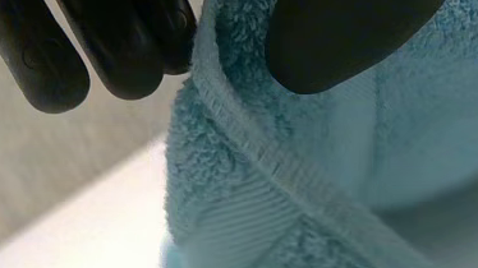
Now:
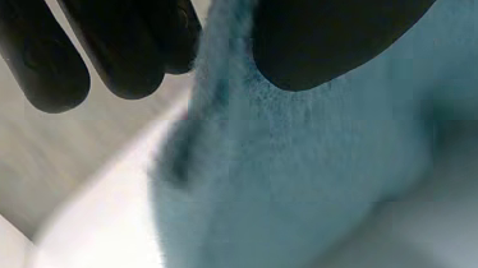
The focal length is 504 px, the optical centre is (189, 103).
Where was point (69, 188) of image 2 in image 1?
[1, 235]
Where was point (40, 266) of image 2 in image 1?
out of view
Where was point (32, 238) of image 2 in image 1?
out of view
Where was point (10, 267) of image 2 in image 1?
out of view
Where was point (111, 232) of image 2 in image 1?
out of view
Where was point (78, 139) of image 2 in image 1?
[16, 194]
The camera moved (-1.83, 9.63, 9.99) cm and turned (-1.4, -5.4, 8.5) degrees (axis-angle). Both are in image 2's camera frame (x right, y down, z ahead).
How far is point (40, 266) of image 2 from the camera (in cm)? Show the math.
In image 1: out of view, so can't triangulate
Depth by eye ≈ 53.9 cm
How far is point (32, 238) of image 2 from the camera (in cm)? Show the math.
In image 1: out of view, so can't triangulate
Depth by eye ≈ 62.8 cm
